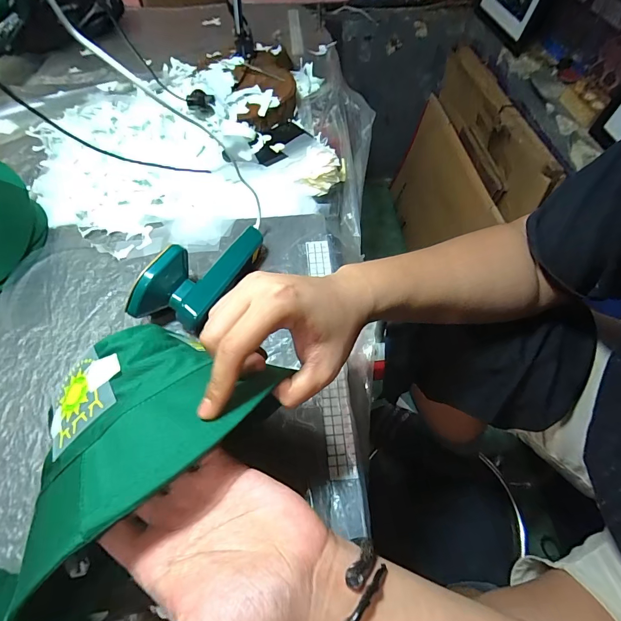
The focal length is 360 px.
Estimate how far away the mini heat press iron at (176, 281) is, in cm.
44.9
